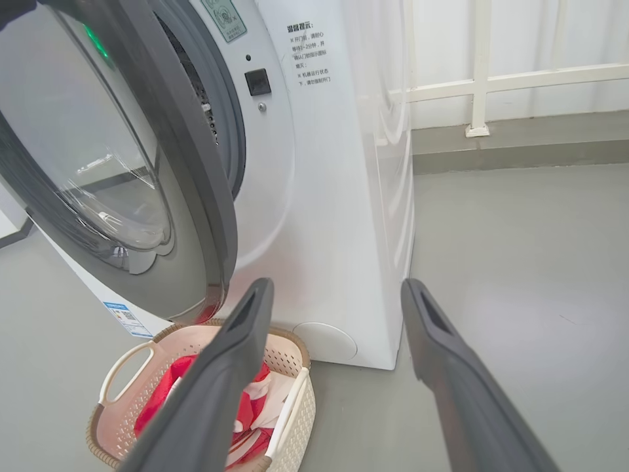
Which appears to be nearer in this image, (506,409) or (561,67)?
(506,409)

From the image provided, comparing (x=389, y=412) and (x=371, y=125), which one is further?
(x=389, y=412)

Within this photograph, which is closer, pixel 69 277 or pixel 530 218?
pixel 530 218

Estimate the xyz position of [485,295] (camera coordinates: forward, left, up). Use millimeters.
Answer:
(654, -356, -125)

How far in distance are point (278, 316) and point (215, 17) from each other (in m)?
0.398

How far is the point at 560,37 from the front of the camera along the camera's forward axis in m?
0.991

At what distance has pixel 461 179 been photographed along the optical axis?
1.090 m

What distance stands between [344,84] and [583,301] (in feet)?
2.054

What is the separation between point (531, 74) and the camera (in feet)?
3.454

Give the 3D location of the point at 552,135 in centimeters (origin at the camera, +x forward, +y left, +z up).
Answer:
(105.1, -78.4, 33.4)

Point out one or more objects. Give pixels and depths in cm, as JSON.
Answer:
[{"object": "white front-loading washing machine", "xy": [333, 197], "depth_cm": 36.5}, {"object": "plain white rail", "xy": [562, 71], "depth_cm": 101.3}]

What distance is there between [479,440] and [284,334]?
0.458 meters

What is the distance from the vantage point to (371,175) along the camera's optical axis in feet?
1.175

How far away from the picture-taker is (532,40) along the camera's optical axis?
105.1 cm

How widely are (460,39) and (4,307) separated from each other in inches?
71.98

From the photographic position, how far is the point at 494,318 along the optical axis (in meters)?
0.603

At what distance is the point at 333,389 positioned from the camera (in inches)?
21.89

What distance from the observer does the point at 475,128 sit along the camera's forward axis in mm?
1169
